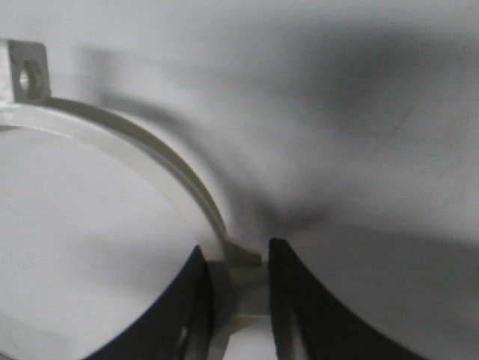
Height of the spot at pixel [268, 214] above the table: 0.0 centimeters
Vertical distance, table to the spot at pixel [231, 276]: 3.9 centimeters
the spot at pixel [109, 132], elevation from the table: 4.2 centimeters
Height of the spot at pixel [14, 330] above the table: 0.0 centimeters
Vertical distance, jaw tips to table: 2.6 centimeters
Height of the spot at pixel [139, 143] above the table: 4.0 centimeters
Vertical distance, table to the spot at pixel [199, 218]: 4.1 centimeters
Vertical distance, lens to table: 13.2 centimeters
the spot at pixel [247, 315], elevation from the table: 3.9 centimeters
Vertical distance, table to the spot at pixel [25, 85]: 4.1 centimeters
